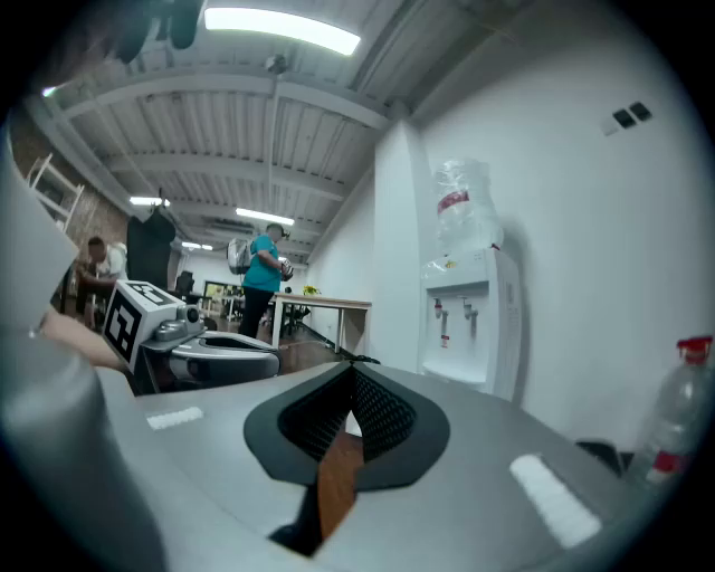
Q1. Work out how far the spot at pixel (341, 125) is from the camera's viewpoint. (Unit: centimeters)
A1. 189

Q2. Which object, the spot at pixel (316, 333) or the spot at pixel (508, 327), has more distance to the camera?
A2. spot at pixel (316, 333)

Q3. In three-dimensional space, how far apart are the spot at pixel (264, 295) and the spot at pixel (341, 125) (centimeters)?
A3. 248

